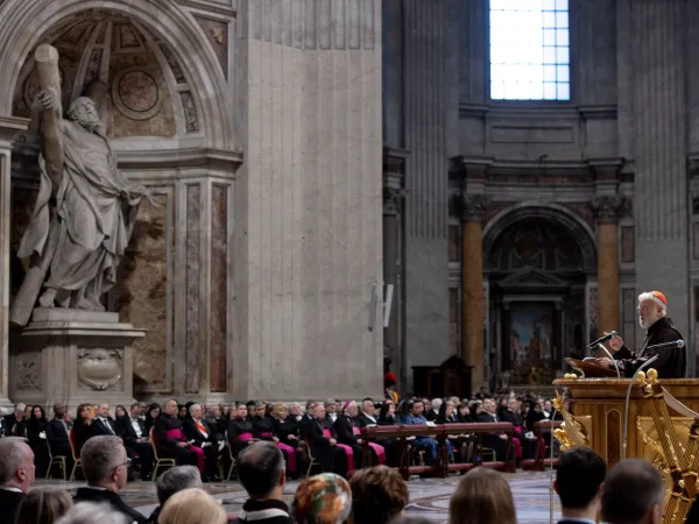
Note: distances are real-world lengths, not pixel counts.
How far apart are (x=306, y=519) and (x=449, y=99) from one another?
79.8 feet

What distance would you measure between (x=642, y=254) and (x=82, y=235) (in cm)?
1423

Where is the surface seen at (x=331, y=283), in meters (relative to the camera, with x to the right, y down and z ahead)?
(-0.25, 0.30, 19.56)

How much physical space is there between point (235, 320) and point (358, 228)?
2153 millimetres

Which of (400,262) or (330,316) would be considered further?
(400,262)

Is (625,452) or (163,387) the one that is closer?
(625,452)

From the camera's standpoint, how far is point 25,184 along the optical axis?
18.2 metres

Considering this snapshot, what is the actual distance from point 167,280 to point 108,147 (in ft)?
6.77

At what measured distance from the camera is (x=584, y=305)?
29611 millimetres

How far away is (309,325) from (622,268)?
11.3 metres

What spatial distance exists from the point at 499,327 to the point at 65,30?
45.4 feet

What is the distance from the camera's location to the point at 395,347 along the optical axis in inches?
1083

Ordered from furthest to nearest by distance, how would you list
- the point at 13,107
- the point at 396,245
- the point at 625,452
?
the point at 396,245 → the point at 13,107 → the point at 625,452

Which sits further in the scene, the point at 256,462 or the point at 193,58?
the point at 193,58

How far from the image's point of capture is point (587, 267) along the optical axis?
29.5 m

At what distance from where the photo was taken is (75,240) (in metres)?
17.8

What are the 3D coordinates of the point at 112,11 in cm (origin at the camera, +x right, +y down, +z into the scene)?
(-307, -325, 1839)

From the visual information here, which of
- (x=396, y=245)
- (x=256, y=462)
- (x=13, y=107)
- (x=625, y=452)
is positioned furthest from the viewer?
(x=396, y=245)

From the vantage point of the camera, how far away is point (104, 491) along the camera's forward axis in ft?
19.0

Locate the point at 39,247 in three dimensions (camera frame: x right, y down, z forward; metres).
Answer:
(-3.85, -0.18, 17.59)

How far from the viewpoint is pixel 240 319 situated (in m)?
19.1

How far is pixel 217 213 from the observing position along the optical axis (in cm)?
1917

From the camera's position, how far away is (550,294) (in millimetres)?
29814
